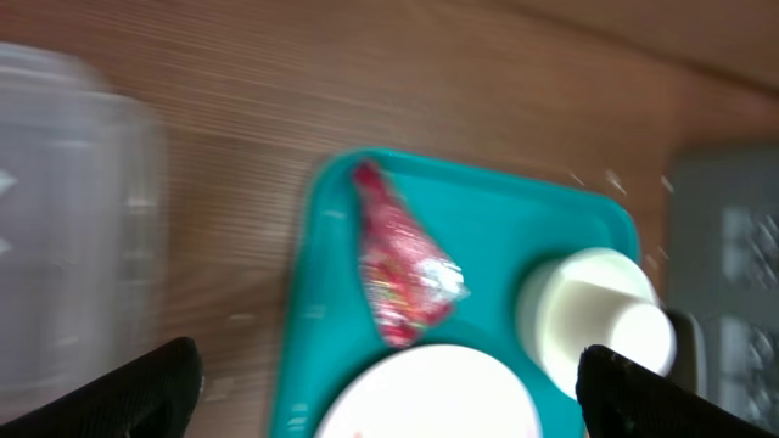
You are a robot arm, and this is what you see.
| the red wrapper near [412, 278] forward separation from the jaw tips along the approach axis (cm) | 16.6 |
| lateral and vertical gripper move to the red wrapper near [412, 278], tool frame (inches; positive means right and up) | [0.6, -3.5] |
